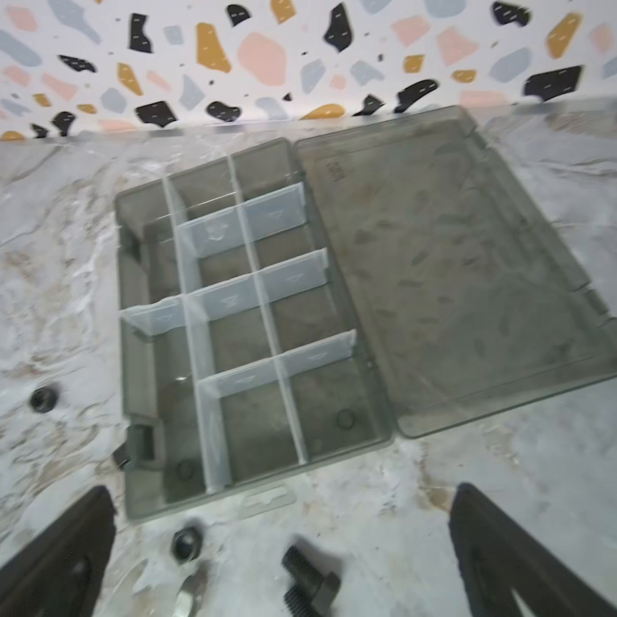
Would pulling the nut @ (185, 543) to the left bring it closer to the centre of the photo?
no

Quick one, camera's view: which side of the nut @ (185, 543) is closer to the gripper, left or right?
right

